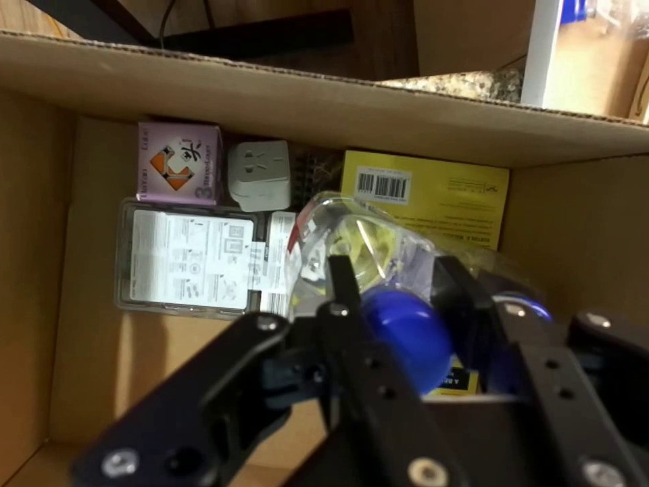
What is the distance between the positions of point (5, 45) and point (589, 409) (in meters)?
0.237

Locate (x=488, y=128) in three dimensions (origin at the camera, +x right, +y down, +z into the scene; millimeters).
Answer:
(83, -58, 255)

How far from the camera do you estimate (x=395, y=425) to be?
79mm

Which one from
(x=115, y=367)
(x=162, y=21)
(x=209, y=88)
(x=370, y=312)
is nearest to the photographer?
(x=370, y=312)

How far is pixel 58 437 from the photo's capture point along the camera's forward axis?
0.459m

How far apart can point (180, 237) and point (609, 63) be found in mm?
416

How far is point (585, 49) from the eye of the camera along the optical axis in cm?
45.6

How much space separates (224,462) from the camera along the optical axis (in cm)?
9.7

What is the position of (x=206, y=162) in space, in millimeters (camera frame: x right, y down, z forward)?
(-92, -63, 382)

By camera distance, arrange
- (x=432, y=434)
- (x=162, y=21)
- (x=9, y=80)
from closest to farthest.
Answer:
(x=432, y=434), (x=9, y=80), (x=162, y=21)

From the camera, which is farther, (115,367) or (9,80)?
(115,367)

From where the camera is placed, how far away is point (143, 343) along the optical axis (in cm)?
45.5

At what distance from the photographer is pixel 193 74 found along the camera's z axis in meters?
0.215

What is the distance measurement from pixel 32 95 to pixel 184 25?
949 millimetres

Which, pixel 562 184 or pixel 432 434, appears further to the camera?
pixel 562 184

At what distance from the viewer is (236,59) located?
1168 millimetres

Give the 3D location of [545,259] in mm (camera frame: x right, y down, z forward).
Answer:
(154, 11, 352)

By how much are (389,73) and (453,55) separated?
0.306 meters

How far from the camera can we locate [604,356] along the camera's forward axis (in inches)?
4.55

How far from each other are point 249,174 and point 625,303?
0.268 m

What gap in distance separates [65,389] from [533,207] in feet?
1.434

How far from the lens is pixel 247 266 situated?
0.433 meters

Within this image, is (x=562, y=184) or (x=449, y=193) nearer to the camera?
(x=562, y=184)
